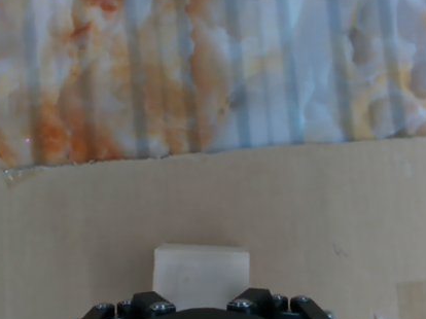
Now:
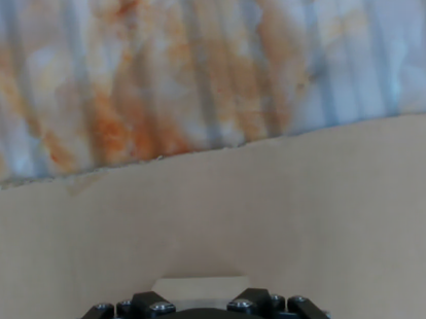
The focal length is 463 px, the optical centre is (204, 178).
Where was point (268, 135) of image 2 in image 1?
[189, 150]
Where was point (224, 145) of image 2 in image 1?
[150, 156]
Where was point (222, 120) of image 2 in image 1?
[151, 134]
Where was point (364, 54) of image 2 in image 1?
[279, 89]
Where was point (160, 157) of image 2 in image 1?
[91, 161]
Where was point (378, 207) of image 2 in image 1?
[279, 221]
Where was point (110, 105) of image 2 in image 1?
[55, 112]
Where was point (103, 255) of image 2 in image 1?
[31, 243]
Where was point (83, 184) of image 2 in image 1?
[22, 178]
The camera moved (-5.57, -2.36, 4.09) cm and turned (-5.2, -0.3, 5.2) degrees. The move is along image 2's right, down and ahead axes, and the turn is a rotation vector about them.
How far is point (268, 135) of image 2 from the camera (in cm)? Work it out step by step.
In image 1: (189, 150)
Lens distortion: small
With the camera's turn undone = (189, 150) rotated by (5.2, 0.3, -5.2) degrees = (187, 109)
Shift in x = 187 − 268 = -81 px
Pixels from centre = 187 − 204 = -17 px
Depth = (focal length × move right − pixels from centre × move ahead) / shift = (463 × (-5.57) − (-17) × 4.09) / (-81) = (-2578.91 − (-69.53)) / (-81) = -2509.38 / (-81) = 31.0 cm
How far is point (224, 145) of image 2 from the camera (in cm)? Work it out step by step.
In image 1: (150, 156)
Lens distortion: small
With the camera's turn undone = (150, 156) rotated by (5.2, 0.3, -5.2) degrees = (148, 119)
Shift in x = 148 − 224 = -76 px
Pixels from centre = 148 − 204 = -56 px
Depth = (focal length × move right − pixels from centre × move ahead) / shift = (463 × (-5.57) − (-56) × 4.09) / (-76) = (-2578.91 − (-229.04)) / (-76) = -2349.87 / (-76) = 30.9 cm
